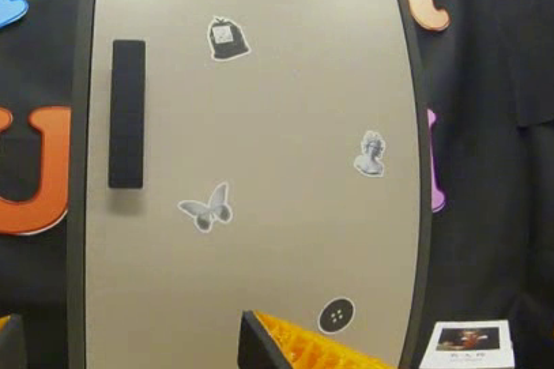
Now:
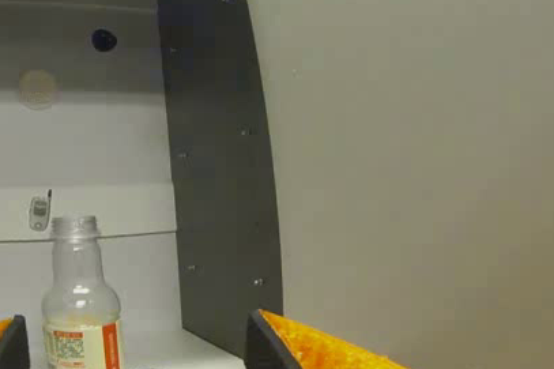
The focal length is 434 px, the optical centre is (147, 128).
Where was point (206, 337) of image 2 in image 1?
hidden
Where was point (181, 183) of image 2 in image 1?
hidden
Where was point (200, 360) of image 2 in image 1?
hidden
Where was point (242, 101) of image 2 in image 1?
hidden
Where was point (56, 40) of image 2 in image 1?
hidden
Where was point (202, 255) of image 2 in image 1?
hidden
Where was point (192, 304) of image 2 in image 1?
hidden
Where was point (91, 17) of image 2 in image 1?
out of view
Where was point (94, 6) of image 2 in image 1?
out of view
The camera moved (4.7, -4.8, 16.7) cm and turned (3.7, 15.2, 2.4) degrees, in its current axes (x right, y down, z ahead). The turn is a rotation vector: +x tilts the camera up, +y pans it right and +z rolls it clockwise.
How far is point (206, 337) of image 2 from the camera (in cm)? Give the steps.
Same point in image 1: hidden, so can't triangulate
Estimated depth ≈ 45.5 cm
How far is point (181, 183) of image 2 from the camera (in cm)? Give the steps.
Same point in image 1: hidden, so can't triangulate
Estimated depth ≈ 52.1 cm
